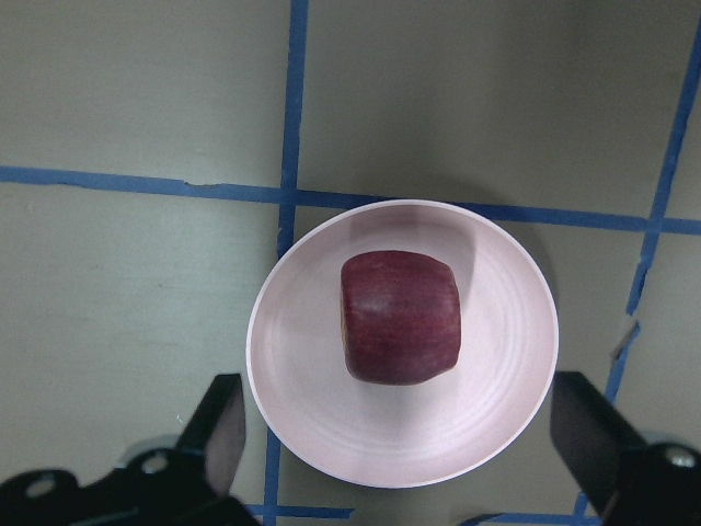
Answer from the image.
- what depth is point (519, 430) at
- Its depth is about 34.0 centimetres.
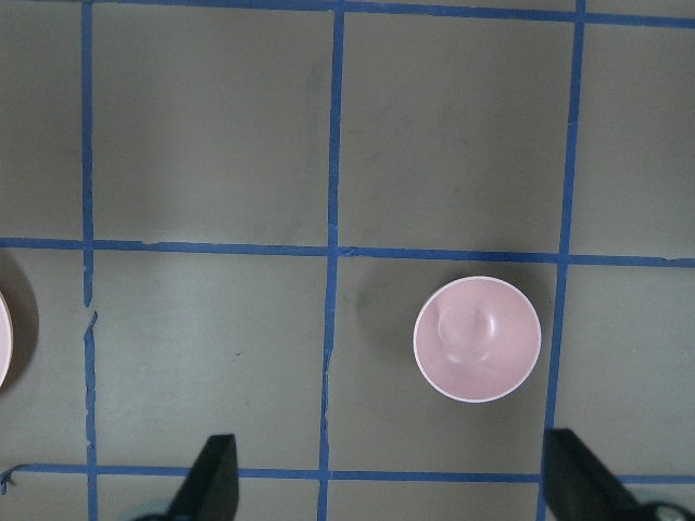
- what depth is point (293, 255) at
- Its depth is about 51.0 centimetres.
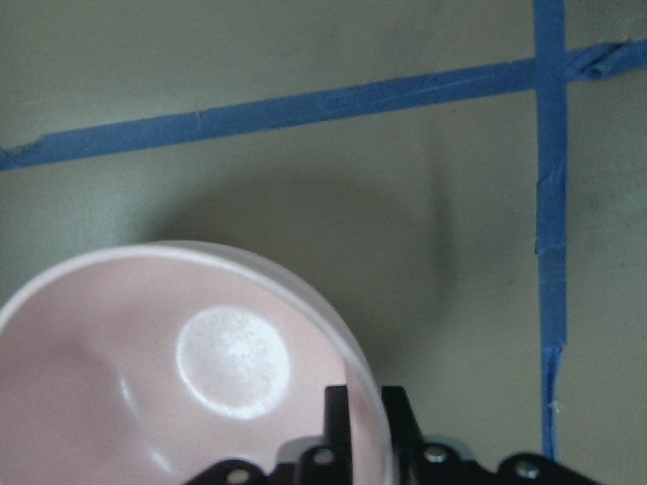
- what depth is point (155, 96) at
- Its depth is about 16.7 centimetres.
